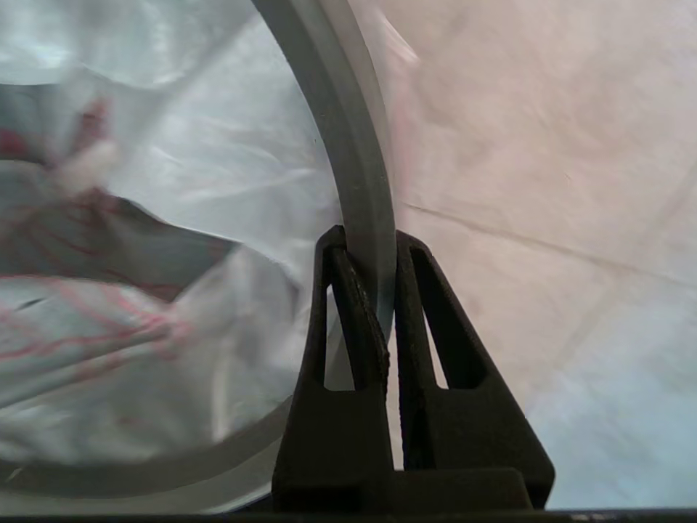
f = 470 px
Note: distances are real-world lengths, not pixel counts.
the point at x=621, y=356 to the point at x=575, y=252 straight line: 14.2 centimeters
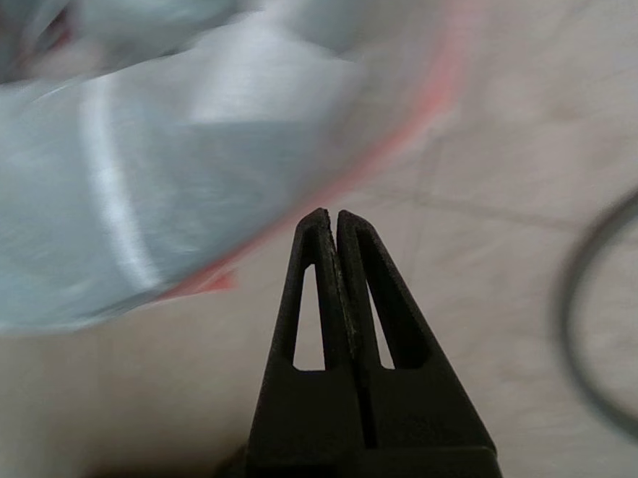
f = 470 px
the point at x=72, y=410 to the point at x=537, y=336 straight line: 52.5 centimeters
